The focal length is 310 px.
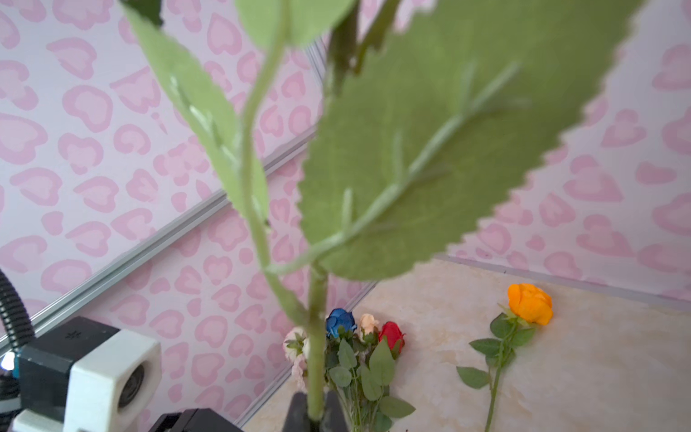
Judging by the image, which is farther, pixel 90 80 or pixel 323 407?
pixel 90 80

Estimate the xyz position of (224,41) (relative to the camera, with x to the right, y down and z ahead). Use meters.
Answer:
(-0.252, -0.335, 0.623)

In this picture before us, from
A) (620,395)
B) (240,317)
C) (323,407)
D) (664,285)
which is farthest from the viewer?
(240,317)

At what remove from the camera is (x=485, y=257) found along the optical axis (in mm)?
732

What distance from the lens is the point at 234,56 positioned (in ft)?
2.090

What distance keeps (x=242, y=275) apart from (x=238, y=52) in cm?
45.2

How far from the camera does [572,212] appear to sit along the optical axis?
552 millimetres

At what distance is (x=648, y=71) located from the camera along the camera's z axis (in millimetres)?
413

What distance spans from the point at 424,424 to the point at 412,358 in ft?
0.390

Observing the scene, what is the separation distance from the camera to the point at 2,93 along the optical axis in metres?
0.427

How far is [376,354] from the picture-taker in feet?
1.755

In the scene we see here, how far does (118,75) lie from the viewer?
20.33 inches

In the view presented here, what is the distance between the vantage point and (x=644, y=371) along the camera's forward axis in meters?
0.431

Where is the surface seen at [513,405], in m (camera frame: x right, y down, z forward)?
(0.239, 0.256, 0.452)

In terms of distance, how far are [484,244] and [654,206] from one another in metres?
0.279

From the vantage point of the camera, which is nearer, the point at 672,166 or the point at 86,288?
the point at 672,166

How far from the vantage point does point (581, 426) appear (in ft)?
1.322

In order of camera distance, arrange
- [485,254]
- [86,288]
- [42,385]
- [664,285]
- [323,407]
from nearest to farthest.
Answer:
[323,407], [42,385], [86,288], [664,285], [485,254]

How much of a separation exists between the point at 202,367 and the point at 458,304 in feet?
1.856

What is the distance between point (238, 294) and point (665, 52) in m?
0.743

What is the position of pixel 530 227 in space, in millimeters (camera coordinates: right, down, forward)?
(343, 23, 617)

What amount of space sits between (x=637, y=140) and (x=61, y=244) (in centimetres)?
88.1

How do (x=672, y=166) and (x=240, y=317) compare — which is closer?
(x=672, y=166)
